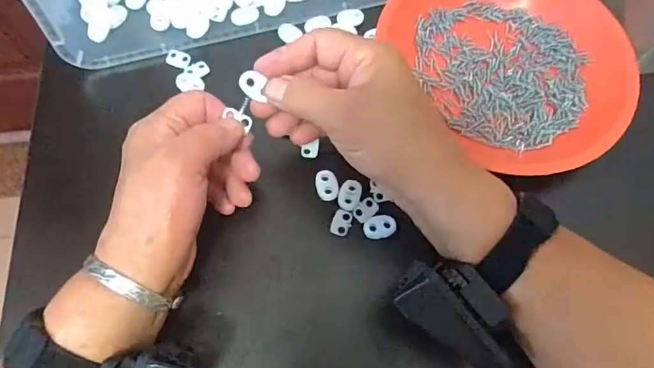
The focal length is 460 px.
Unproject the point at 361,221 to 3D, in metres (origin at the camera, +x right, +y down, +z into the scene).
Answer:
(0.024, 0.026, 0.323)

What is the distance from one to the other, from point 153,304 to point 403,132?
158 mm

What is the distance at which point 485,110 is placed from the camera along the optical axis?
35.4 cm

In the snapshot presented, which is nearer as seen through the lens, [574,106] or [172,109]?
[172,109]

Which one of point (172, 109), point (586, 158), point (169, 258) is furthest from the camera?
point (586, 158)

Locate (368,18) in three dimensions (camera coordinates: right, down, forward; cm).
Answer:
(3.5, -13.9, 39.0)

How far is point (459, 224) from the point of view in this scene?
24.7cm

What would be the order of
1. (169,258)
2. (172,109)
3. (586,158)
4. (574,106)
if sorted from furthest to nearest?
(574,106), (586,158), (172,109), (169,258)

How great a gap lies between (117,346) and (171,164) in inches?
3.75

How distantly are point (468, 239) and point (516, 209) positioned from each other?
0.097ft

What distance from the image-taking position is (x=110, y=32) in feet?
1.20

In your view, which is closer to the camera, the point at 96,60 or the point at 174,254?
the point at 174,254

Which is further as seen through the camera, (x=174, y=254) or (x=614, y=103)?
(x=614, y=103)

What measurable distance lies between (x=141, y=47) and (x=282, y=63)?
158mm

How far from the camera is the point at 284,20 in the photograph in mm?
381

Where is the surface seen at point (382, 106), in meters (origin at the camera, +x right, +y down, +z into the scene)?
(0.029, -0.041, 0.247)

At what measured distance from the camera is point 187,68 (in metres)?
0.36

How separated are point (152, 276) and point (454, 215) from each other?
16.1cm

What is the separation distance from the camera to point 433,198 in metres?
0.25

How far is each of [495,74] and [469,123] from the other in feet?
0.17

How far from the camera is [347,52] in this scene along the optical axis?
26.5 centimetres

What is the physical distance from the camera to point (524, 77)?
364 mm

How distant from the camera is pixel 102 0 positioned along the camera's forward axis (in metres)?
0.37
